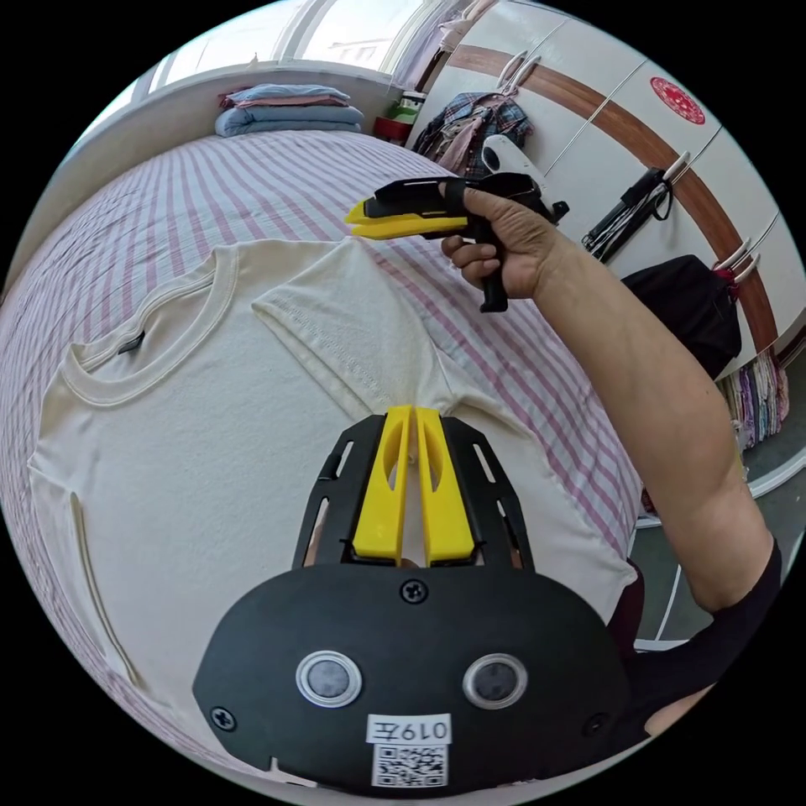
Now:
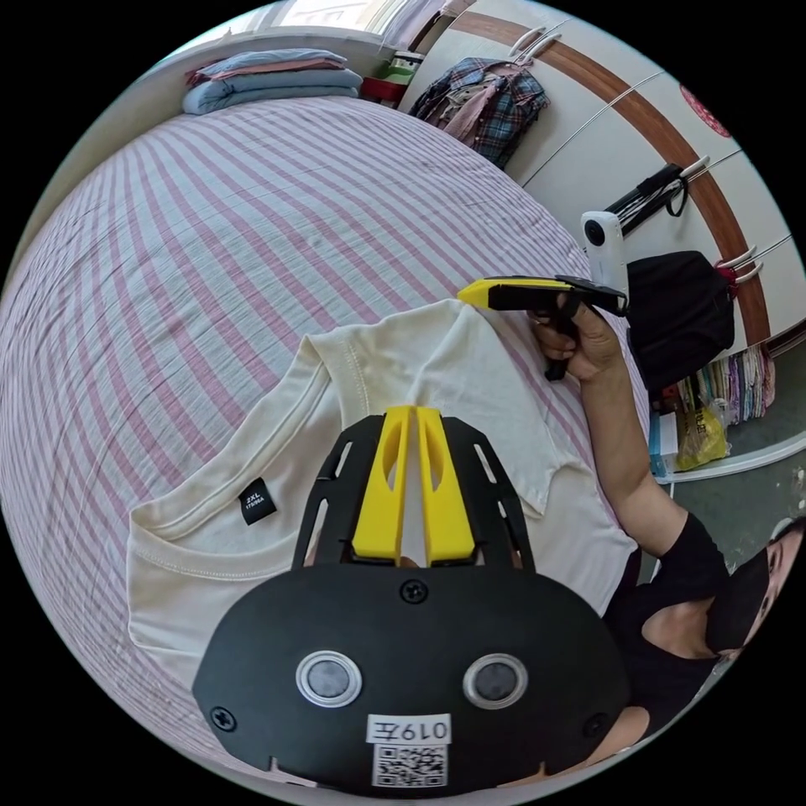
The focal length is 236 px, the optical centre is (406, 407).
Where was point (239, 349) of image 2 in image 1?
[176, 266]
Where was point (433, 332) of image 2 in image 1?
[315, 258]
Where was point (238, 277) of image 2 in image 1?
[197, 232]
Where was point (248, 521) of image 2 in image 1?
[120, 356]
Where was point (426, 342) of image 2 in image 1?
[304, 263]
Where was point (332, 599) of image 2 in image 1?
on the gripper
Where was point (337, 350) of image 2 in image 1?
[226, 259]
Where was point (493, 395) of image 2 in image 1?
[359, 302]
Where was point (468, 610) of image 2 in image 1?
on the gripper
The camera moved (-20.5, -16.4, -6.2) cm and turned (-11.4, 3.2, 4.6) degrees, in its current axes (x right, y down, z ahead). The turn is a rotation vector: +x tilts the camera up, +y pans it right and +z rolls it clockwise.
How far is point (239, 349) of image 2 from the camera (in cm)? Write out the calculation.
Match in image 1: (176, 266)
Lens distortion: too large to triangulate
Depth by eye ≈ 21.4 cm
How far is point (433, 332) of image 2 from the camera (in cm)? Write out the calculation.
Match in image 1: (315, 258)
Lens distortion: too large to triangulate
Depth by eye ≈ 30.1 cm
